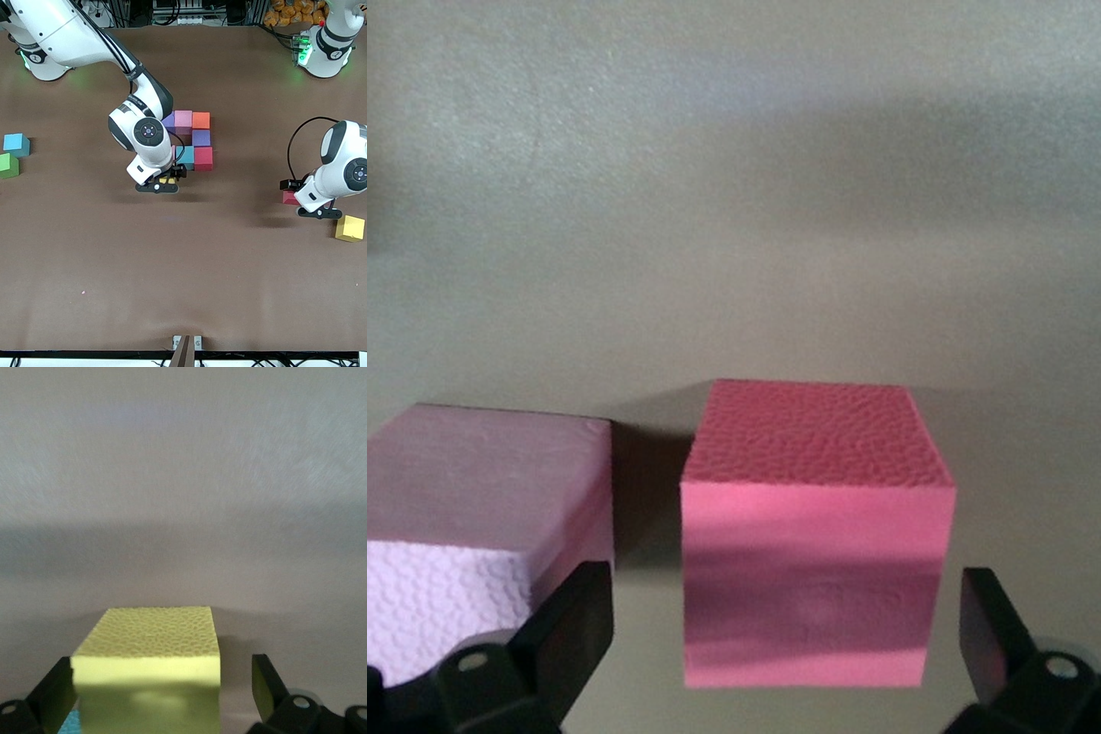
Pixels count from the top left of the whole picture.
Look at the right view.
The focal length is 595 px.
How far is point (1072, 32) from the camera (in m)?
0.15
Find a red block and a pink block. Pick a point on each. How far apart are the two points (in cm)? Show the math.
Red block: at (818, 566), depth ≈ 13.4 cm
Pink block: at (468, 519), depth ≈ 13.4 cm
Difference across the image ≈ 8.1 cm
Depth difference = 13.4 − 13.4 = 0.0 cm
Total distance = √(difference across the image² + depth difference²) = √(8.1² + 0.0²) = 8.1 cm
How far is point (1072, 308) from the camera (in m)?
0.18
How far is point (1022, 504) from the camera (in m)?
0.20
